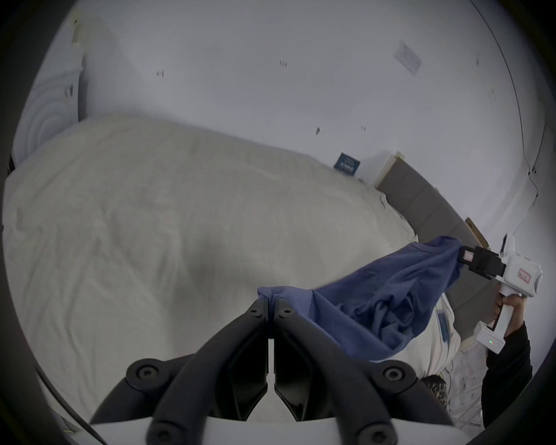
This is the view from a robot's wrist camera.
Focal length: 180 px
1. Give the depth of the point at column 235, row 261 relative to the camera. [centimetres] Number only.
35
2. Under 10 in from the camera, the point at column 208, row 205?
no
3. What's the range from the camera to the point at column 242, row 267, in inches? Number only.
14
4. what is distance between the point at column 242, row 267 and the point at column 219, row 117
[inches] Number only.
34
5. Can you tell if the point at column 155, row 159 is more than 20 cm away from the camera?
yes
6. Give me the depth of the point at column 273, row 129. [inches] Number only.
37
